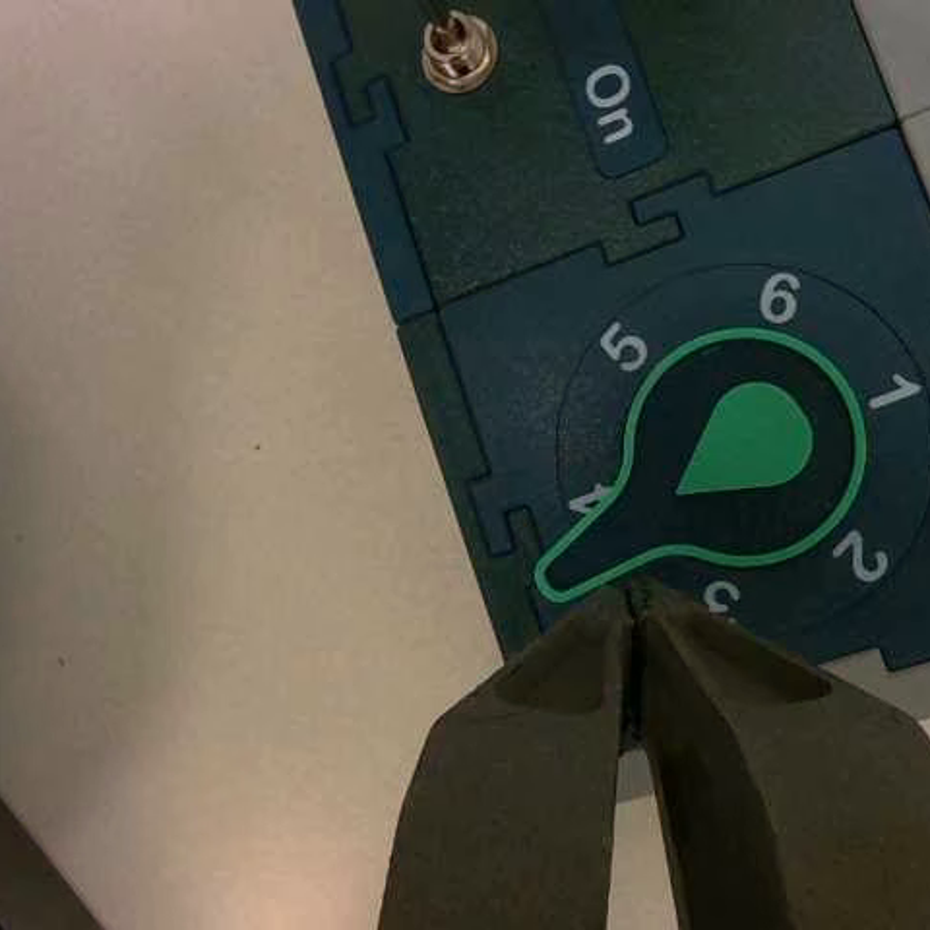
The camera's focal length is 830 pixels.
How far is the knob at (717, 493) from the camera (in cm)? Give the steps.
Real span ≈ 3.7 cm
Opposite edges: (624, 440), (810, 547)
Apparent span = √((810 - 624)² + (547 - 440)²) = 215 px
Depth = focal length · real span / apparent span = 830 · 3.7 / 215 = 14.3 cm
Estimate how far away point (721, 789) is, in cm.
8.5
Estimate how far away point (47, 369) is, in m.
0.298
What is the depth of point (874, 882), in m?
0.070
